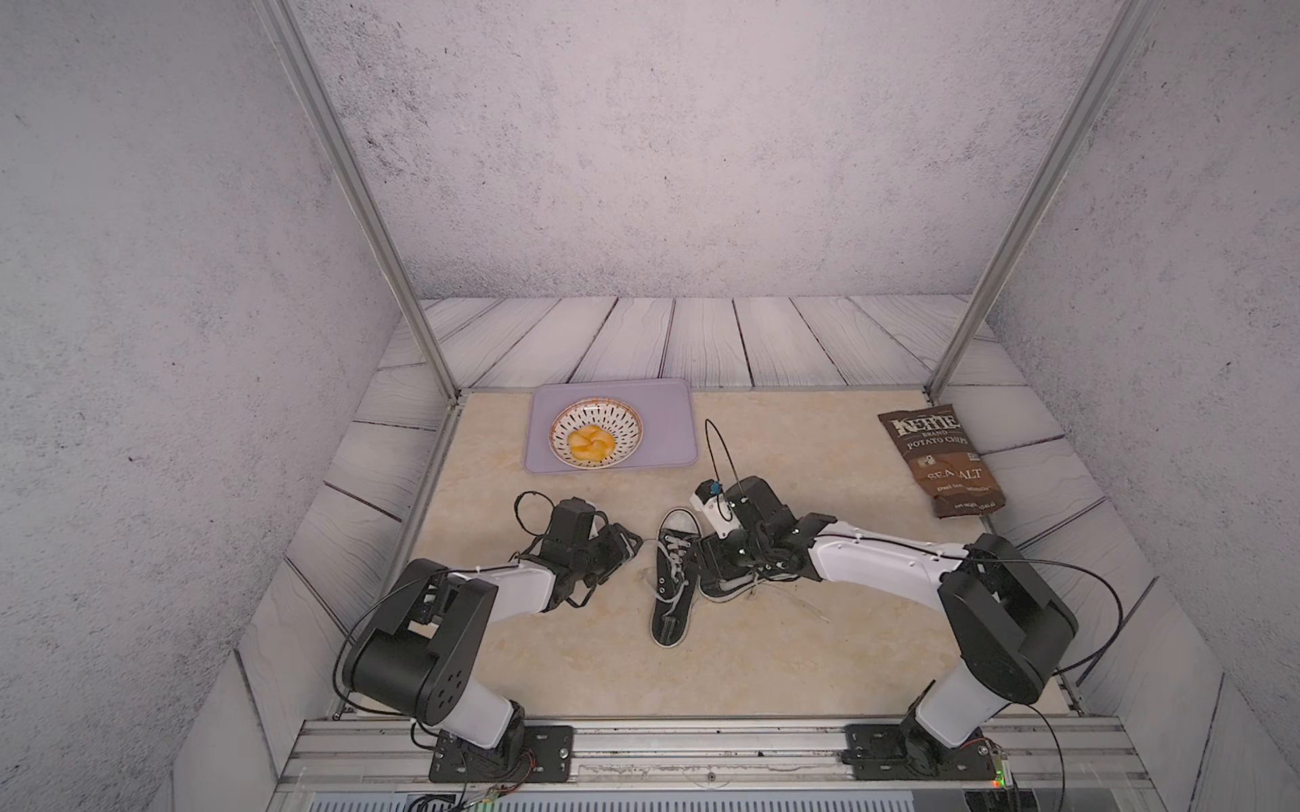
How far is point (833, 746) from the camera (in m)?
0.76
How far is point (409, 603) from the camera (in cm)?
47.8
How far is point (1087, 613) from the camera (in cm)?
83.2
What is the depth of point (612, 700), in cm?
80.1
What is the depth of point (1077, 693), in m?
0.84
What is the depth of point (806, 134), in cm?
84.3
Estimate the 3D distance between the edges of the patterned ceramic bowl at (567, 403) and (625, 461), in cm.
19.9
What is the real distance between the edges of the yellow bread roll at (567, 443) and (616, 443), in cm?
10.5
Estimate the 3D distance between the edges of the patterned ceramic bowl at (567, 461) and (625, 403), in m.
0.19
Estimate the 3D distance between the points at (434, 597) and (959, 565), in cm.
51.9
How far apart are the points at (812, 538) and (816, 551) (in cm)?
2.4
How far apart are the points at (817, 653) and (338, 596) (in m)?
0.80
